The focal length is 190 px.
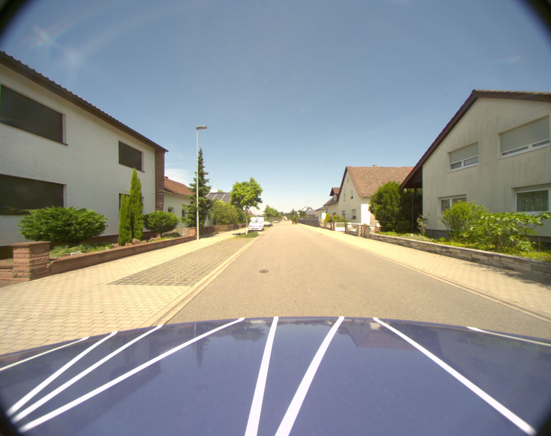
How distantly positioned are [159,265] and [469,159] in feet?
55.5

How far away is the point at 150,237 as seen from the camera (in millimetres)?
13485

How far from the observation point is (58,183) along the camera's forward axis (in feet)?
25.9

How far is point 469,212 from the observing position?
30.4ft

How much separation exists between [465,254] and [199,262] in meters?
9.57

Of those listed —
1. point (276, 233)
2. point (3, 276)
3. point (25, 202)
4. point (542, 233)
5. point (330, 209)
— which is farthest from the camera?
point (330, 209)

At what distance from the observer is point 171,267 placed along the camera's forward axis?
6.67 m

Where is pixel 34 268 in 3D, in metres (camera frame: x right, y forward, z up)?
(-5.93, 4.73, -1.18)

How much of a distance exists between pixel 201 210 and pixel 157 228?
3.56m

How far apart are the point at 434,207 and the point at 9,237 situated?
832 inches

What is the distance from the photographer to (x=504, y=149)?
951cm

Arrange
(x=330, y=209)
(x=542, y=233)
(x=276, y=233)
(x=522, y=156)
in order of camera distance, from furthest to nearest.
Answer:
(x=330, y=209) → (x=276, y=233) → (x=522, y=156) → (x=542, y=233)

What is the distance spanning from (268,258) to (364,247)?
5.41 meters

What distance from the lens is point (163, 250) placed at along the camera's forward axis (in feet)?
32.6

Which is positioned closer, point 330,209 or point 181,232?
point 181,232

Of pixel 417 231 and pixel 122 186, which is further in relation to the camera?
pixel 417 231

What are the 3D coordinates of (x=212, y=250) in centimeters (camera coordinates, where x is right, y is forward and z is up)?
(-331, 1001, -159)

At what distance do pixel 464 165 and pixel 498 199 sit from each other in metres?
2.94

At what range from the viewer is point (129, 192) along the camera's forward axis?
37.9 feet

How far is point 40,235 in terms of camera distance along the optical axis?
19.3 ft

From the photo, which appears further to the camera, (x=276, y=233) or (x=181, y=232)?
(x=276, y=233)

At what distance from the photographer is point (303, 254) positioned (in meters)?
8.55

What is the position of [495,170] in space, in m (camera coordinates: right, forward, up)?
(11.03, 9.74, 2.48)
